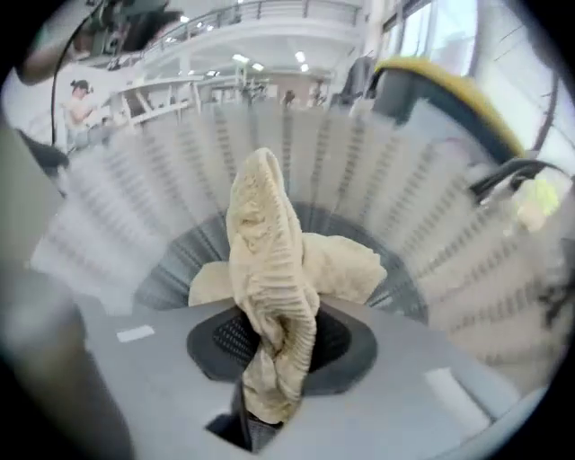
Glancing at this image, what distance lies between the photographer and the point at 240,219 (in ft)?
0.305

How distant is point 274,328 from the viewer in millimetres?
74

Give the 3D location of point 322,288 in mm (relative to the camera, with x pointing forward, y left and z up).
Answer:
(92, -29, -47)

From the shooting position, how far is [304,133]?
0.156 metres

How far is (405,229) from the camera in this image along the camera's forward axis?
0.463ft

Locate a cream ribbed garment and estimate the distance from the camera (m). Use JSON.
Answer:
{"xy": [270, 260], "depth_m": 0.074}

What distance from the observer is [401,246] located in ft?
0.497

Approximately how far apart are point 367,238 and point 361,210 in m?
0.045

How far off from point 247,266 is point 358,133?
180 millimetres

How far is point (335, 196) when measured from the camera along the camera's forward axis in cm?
19.2

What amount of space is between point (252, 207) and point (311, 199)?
0.462 feet

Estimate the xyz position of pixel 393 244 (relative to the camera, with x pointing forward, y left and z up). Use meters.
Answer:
(0.162, -0.156, -0.029)

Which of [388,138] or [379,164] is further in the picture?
[379,164]

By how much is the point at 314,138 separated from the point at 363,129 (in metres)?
0.060

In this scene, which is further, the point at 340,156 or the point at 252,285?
the point at 340,156

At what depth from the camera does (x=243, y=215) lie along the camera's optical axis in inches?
3.61

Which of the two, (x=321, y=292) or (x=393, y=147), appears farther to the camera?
(x=393, y=147)

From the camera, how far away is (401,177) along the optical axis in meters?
0.124
